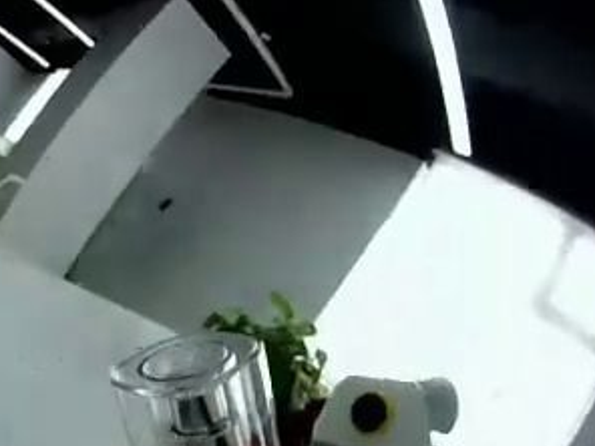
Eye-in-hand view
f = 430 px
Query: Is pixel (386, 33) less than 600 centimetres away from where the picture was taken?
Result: yes
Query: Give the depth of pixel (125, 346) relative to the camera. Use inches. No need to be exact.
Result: ~39 inches
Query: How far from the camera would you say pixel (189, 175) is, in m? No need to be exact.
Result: ~3.66 metres
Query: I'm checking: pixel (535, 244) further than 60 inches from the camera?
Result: yes
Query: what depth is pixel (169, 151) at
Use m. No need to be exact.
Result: ~3.90 metres
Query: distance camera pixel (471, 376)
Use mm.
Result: ~2249 millimetres
